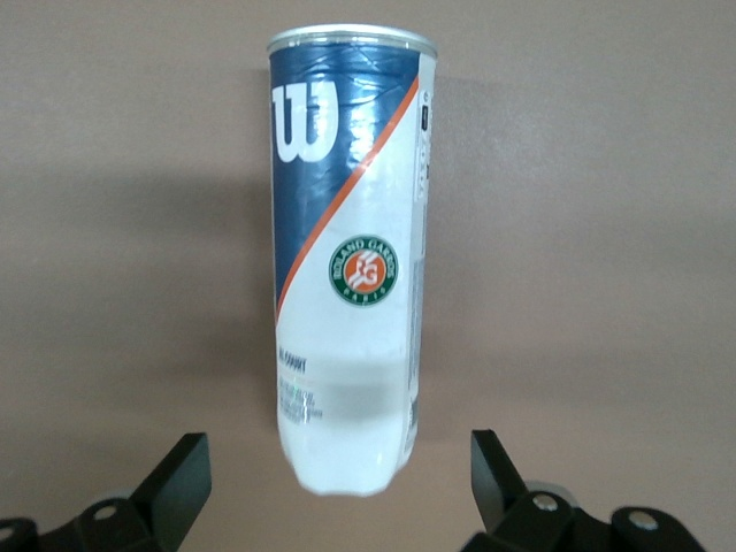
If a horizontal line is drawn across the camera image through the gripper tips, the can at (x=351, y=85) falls above it.
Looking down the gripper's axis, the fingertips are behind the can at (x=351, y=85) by 2.0 centimeters.
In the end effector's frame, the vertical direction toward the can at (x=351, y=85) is up.
